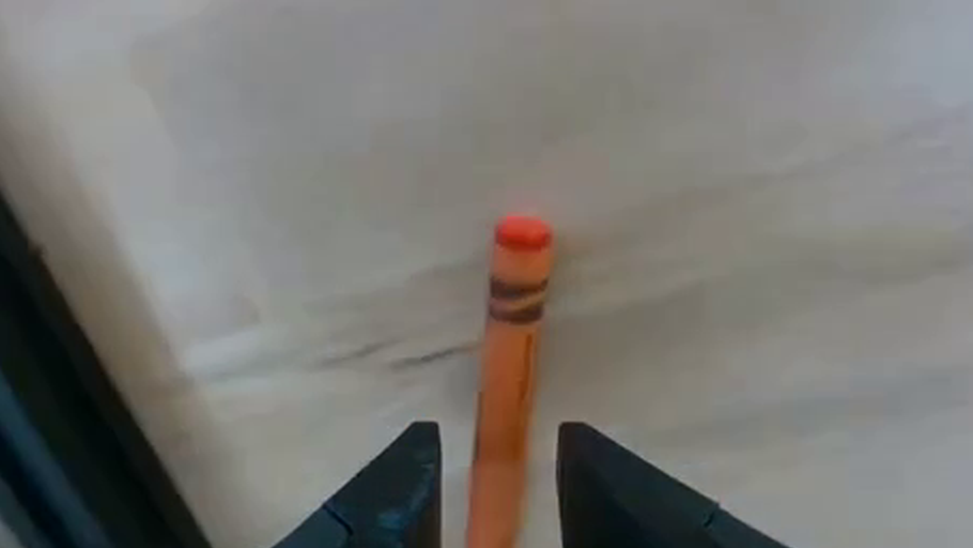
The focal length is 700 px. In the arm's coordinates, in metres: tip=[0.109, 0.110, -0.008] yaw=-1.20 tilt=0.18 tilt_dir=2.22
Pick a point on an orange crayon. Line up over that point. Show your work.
Orange crayon: pixel (520, 260)
Where the gripper would land: (511, 433)
Error right in the image: about 0.001 m
Error up in the image: about 0.030 m
Image right, in the arm's axes = (cos(yaw), sin(yaw)) = (cos(-1.20), sin(-1.20)) = (0.362, -0.932)
Image up, in the arm's axes = (-sin(yaw), cos(yaw)) = (0.932, 0.362)
Move = error right * image right + error up * image up = 0.001 * (0.362, -0.932) + 0.030 * (0.932, 0.362) = (0.028, 0.010) m
Goal = tip + move = (0.109, 0.110) + (0.028, 0.010) = (0.137, 0.120) m
Length of the move = sqrt(0.028^2 + 0.010^2) = 0.030 m
Lined up already (within 0.02 m)? 0.030 >= 0.02, so no
